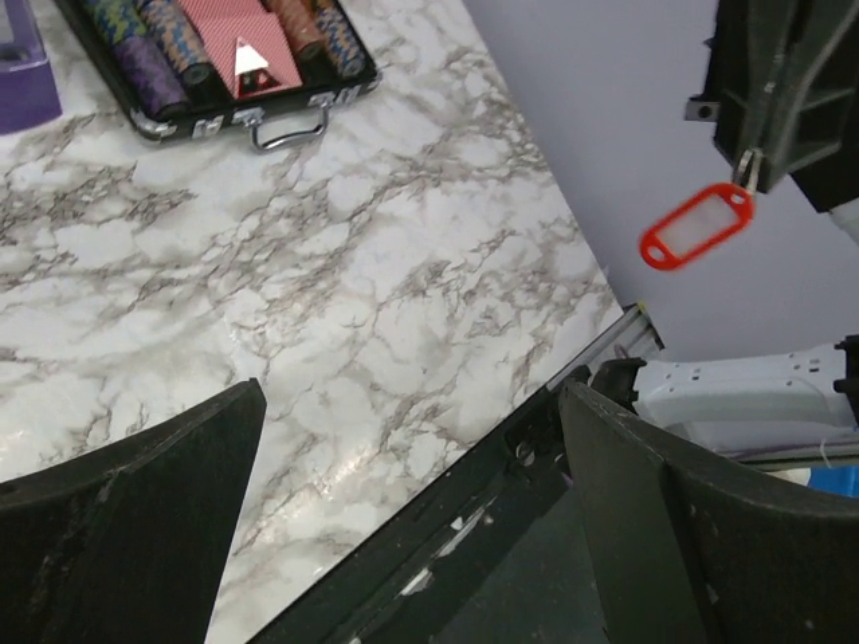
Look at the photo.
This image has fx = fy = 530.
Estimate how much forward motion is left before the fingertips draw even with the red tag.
Close to 84 mm.
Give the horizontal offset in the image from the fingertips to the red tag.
Around 118 mm right.
